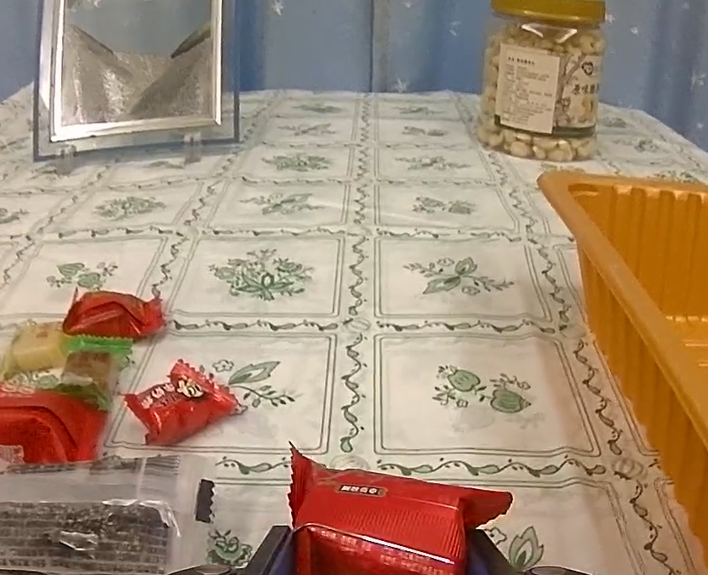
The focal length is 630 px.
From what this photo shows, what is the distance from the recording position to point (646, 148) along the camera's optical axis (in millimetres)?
532

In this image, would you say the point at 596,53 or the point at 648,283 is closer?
the point at 648,283

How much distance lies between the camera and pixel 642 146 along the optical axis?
0.537 meters

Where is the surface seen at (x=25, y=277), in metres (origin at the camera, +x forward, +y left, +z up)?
(0.327, 0.184, 0.011)

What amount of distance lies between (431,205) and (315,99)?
0.317 meters

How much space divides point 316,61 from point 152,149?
28.4 cm

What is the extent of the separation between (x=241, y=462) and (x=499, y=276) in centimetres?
17.0

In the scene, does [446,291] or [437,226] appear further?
[437,226]

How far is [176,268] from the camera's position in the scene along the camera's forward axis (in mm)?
329

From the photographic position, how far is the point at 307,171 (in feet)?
1.482

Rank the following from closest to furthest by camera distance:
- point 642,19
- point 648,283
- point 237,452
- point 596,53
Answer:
point 237,452 → point 648,283 → point 596,53 → point 642,19

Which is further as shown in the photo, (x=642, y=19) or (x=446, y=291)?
(x=642, y=19)

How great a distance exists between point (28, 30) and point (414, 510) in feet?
2.675

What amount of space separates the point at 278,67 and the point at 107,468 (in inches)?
24.16

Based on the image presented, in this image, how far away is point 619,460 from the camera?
0.691 ft

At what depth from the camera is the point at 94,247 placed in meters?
0.354

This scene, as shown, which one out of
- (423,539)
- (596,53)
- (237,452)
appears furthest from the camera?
(596,53)

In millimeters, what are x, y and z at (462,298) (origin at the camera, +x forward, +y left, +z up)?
(303, -52, -5)

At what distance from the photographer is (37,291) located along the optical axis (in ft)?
1.035

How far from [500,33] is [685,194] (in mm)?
256

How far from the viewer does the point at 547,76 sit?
46.0 cm

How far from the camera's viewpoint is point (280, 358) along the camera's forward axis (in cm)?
26.4

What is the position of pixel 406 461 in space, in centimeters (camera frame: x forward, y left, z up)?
(21.3, -1.8, -5.9)
